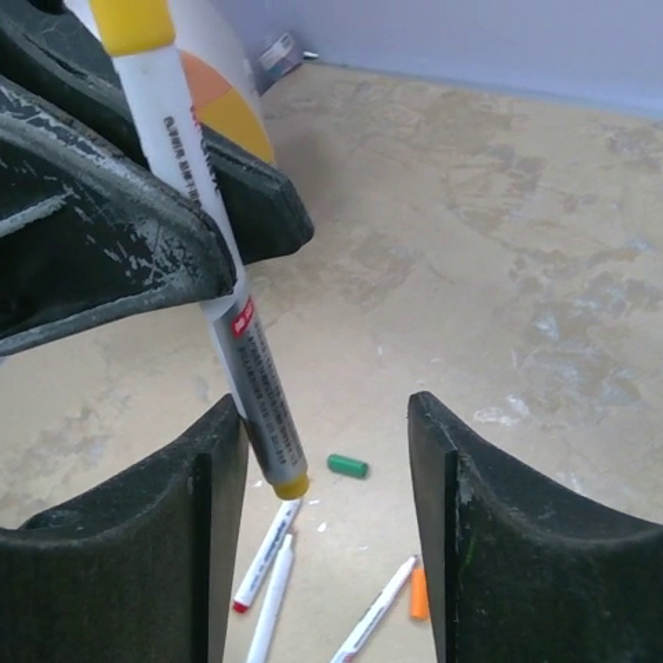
Left/right offset of the yellow cap near (130, 31) with respect to the end effector? Answer in inches. Just the number. Use signs: + is right. Answer: -1.1
